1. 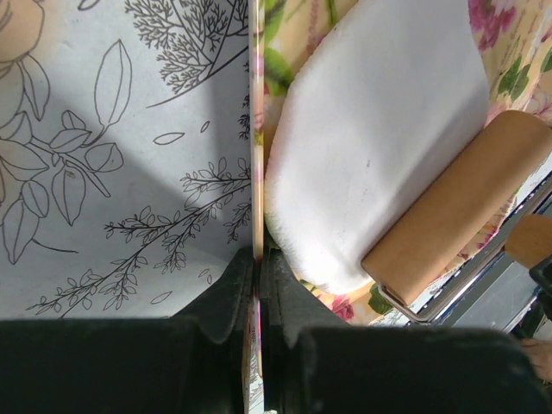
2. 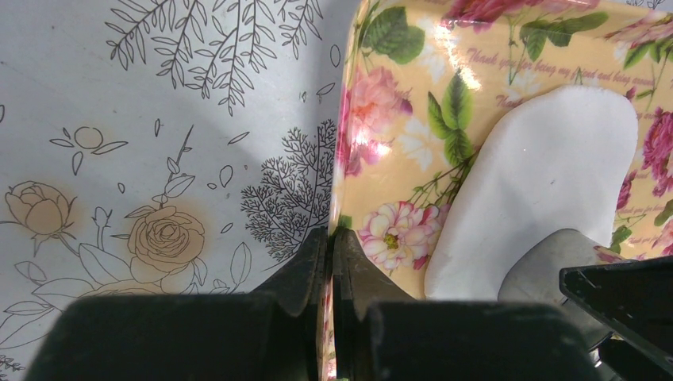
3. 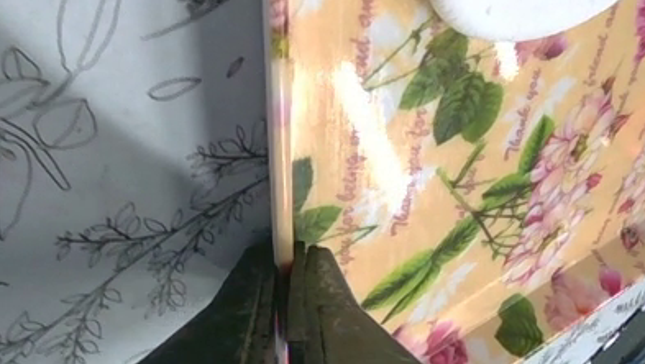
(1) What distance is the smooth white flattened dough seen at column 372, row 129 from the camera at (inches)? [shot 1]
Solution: about 5.5 inches
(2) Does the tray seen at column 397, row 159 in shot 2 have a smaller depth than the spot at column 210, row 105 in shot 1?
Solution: no
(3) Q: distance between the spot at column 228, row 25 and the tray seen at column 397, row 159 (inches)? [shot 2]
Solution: about 3.2 inches
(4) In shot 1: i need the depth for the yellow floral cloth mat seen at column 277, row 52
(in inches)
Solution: about 4.2 inches
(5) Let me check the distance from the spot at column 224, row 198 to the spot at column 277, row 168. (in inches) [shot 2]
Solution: about 0.9 inches
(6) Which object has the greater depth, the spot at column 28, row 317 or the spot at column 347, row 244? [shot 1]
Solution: the spot at column 347, row 244
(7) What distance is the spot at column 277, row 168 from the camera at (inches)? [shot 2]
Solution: about 5.3 inches
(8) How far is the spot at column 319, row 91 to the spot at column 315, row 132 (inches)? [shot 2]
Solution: about 0.6 inches
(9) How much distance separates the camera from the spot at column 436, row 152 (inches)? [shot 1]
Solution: about 6.8 inches
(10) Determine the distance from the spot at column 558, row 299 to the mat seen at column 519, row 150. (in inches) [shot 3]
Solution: about 3.3 inches
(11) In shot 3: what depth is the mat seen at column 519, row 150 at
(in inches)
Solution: about 7.2 inches
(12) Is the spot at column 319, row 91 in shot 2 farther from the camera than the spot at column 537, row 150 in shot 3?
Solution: no
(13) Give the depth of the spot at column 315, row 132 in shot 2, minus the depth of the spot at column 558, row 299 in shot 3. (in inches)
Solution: -4.4 inches
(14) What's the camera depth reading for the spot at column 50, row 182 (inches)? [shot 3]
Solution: about 4.3 inches
